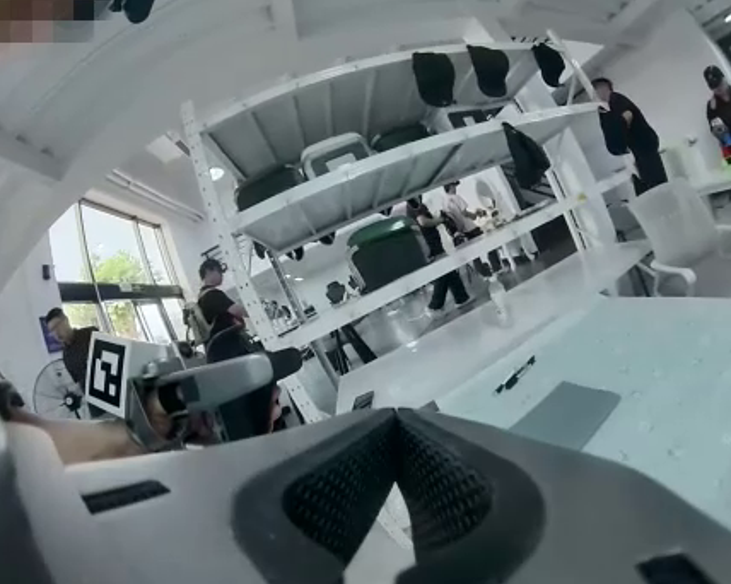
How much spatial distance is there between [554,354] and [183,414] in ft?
2.679

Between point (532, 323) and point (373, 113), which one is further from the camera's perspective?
point (373, 113)

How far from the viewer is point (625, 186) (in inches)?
100.27

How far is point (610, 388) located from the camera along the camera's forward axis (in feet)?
1.248

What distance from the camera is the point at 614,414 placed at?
0.325m

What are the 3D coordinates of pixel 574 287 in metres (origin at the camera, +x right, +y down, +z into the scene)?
(0.990, -0.015, 0.990)

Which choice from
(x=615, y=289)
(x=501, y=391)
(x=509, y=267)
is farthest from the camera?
(x=509, y=267)

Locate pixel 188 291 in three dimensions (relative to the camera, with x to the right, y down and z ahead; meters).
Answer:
(-4.464, 0.001, 5.983)

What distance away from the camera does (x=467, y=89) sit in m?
1.207

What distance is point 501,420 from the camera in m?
0.510

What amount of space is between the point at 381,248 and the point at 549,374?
2.259ft

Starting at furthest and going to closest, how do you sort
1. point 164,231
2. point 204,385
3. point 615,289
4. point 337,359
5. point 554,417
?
point 164,231
point 337,359
point 615,289
point 554,417
point 204,385

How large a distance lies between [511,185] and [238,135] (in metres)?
3.846

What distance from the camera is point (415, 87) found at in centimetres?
107.5

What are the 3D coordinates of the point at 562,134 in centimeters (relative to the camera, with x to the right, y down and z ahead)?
(127.3, -105.5, 123.1)

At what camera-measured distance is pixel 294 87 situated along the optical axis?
2.595 ft

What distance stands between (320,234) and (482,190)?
11.422 feet

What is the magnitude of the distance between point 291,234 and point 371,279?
51.4cm

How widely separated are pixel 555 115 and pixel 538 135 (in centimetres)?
33.6

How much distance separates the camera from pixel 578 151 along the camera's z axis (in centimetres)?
133.0

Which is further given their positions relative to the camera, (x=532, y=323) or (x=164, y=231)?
(x=164, y=231)

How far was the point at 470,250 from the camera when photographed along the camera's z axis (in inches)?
32.61

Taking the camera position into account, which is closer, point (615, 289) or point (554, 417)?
point (554, 417)
